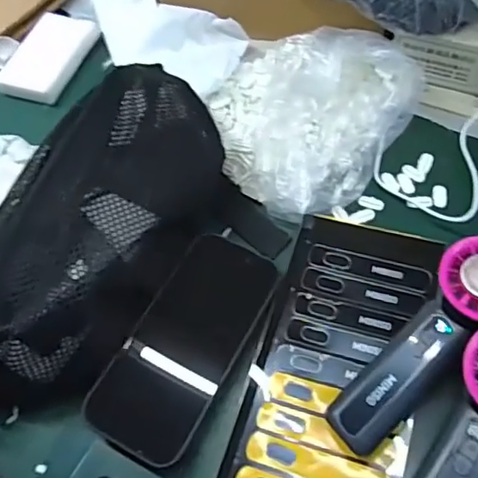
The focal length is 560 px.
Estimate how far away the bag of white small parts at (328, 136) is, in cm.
48.0
